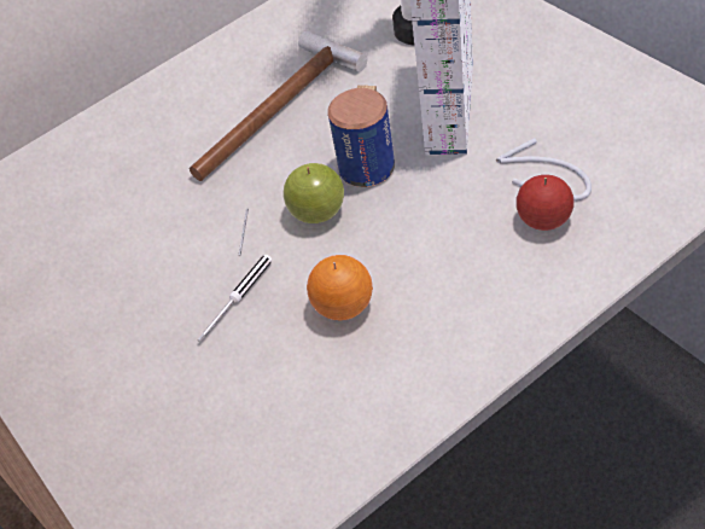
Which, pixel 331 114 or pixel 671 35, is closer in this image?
pixel 331 114

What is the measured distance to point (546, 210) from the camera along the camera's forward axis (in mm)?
1150

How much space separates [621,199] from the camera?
1.21 metres

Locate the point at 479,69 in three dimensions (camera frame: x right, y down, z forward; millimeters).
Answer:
(178, -274, 1394)

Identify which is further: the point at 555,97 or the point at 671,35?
the point at 671,35

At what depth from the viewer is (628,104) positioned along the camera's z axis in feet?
4.30

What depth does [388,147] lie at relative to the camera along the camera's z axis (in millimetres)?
1245

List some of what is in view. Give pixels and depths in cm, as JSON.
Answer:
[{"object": "can", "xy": [361, 137], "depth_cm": 120.5}, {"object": "hammer", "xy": [280, 98], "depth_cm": 137.8}, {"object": "screwdriver", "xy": [242, 289], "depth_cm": 117.8}]

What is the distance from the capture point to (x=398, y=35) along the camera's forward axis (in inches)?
56.85

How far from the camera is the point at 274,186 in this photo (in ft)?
4.26

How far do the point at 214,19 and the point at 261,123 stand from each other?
0.40 meters

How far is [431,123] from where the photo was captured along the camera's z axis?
1.25m

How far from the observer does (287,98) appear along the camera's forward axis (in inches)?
54.56

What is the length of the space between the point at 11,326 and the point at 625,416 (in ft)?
3.66

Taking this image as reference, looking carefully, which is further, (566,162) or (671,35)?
(671,35)

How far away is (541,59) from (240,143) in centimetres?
43.5

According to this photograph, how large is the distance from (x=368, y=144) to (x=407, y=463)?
40.5 cm

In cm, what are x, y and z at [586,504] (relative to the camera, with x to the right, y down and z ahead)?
(39.9, 41.0, 171.0)
